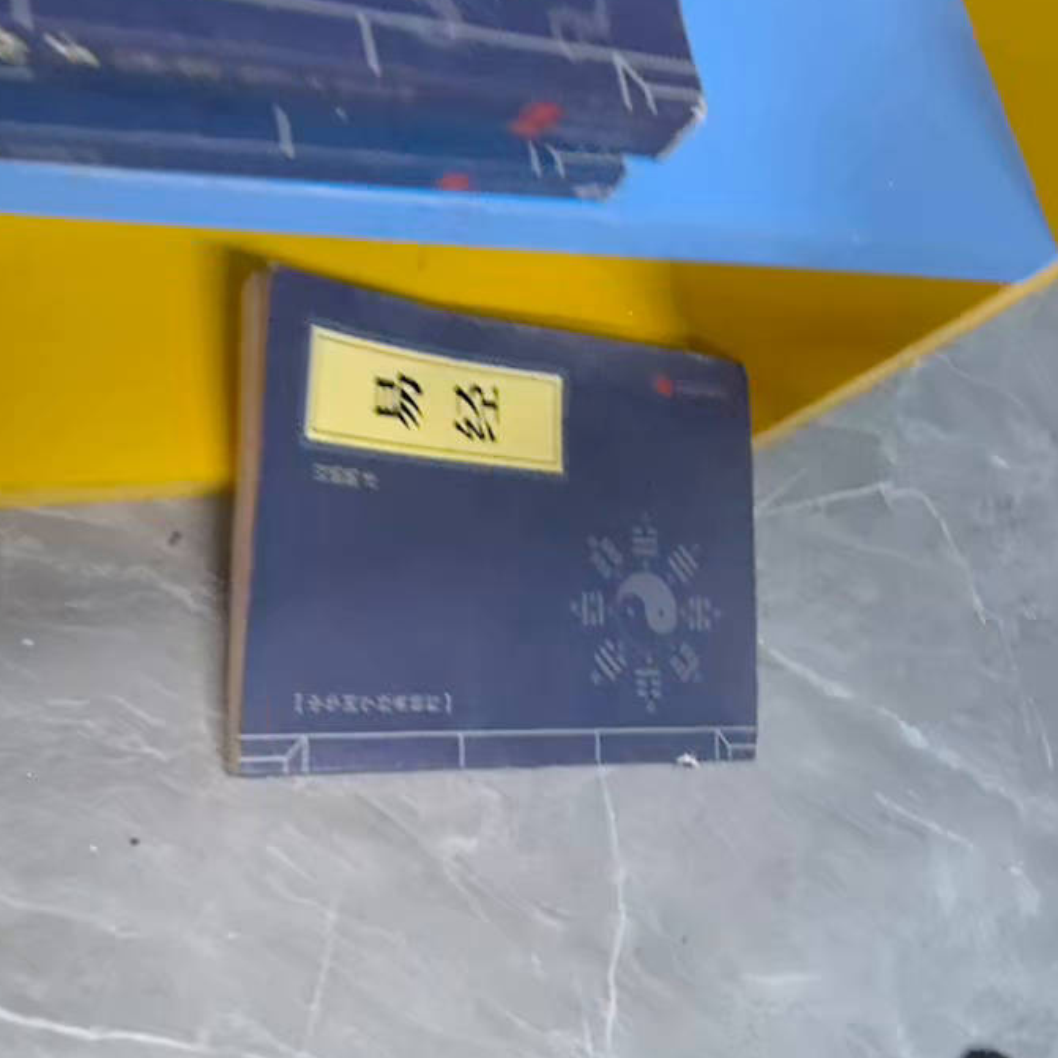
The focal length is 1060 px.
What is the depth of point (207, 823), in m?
0.279
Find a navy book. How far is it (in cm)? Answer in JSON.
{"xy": [494, 481], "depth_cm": 32.8}
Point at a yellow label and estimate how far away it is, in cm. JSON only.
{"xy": [410, 402], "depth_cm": 31.6}
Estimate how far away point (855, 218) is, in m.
0.252
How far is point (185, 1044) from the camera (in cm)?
26.1
